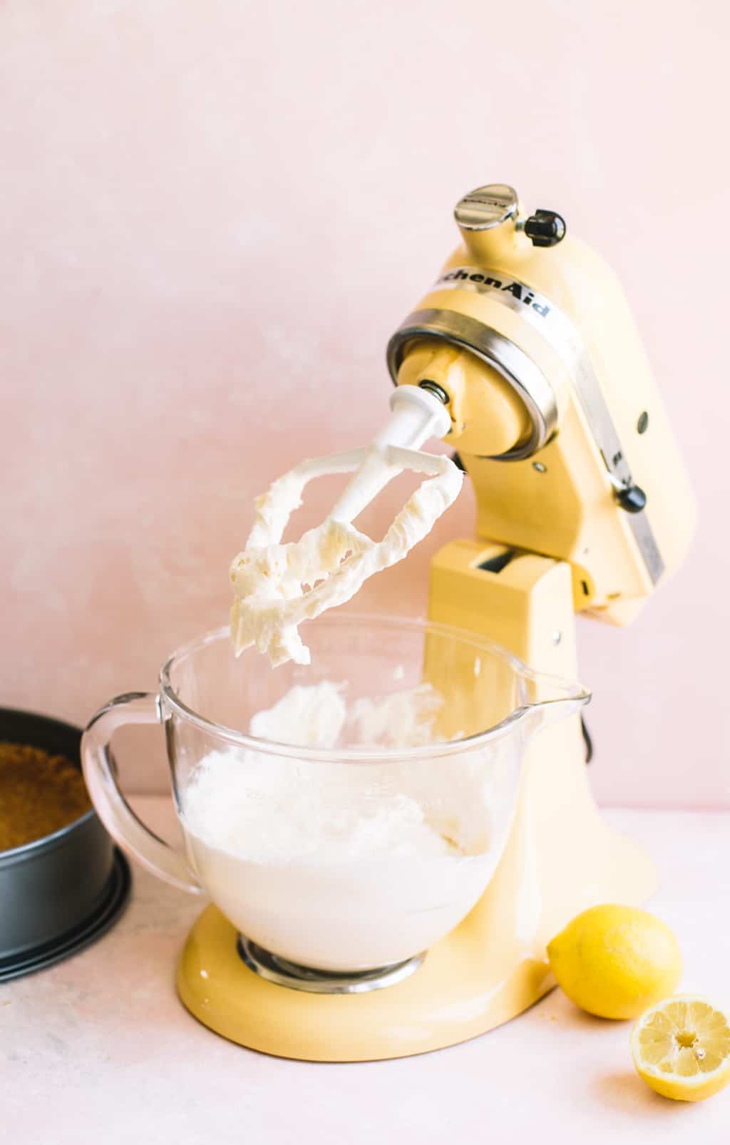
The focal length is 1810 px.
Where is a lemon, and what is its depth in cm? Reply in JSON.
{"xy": [616, 961], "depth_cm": 103.7}
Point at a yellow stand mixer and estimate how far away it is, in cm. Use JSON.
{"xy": [521, 597], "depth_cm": 107.8}
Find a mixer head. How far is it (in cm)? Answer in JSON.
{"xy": [549, 401], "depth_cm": 102.0}
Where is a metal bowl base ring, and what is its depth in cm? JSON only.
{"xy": [321, 978], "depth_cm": 106.0}
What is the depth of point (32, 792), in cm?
121.9
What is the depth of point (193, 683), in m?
1.094
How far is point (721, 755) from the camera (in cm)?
132.3
